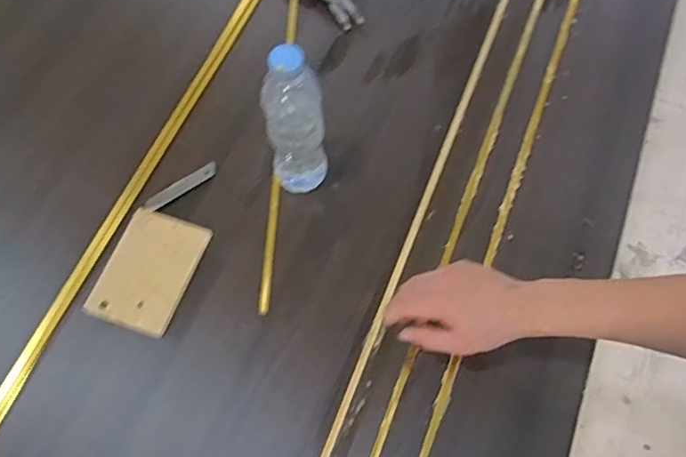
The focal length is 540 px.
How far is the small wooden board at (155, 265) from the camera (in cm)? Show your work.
Edges: (175, 217), (121, 326)
Physical size ≈ 14.5 cm
Size in pixels = √((175 - 121)² + (326 - 217)²) = 122 px
Distance from the camera = focal length · physical size / size in pixels = 540 · 14.5 / 122 = 64.2 cm
